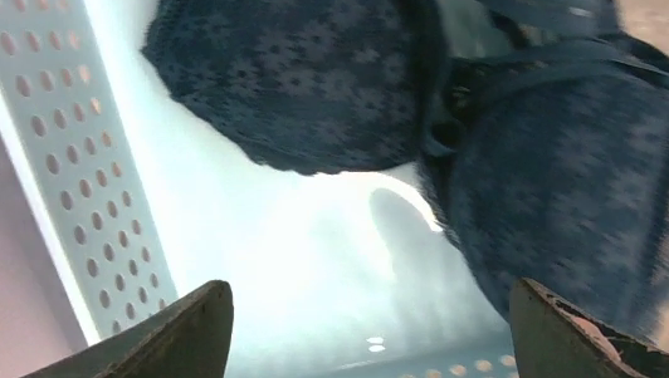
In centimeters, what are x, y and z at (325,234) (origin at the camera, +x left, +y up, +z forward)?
(0.5, -2.5, 29.9)

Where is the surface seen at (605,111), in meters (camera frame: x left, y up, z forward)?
(-0.092, 0.026, 0.179)

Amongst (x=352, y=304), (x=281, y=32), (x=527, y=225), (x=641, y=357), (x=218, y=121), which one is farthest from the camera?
(x=352, y=304)

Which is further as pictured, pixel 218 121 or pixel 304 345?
pixel 304 345

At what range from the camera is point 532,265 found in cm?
19.5

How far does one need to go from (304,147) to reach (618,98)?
137 mm

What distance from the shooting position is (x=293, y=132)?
0.824ft

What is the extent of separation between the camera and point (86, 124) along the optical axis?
246mm

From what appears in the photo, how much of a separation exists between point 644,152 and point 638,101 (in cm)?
1.8

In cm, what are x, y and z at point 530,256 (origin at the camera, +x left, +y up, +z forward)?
(-7.2, -2.5, 19.5)

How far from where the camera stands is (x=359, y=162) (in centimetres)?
26.8

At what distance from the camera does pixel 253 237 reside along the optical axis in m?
0.30

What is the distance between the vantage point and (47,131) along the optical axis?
0.22 m

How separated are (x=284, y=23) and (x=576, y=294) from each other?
15.6 centimetres

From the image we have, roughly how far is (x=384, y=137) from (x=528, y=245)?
92 millimetres

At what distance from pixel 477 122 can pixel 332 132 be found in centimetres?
6.5

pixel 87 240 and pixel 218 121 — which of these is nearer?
pixel 87 240

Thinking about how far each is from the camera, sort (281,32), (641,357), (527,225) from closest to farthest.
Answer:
(641,357)
(527,225)
(281,32)

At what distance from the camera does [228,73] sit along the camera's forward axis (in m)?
0.24

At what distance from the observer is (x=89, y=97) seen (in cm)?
25.4

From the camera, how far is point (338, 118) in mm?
245

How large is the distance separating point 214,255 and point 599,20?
0.714 ft

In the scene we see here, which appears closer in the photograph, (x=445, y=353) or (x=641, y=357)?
(x=641, y=357)
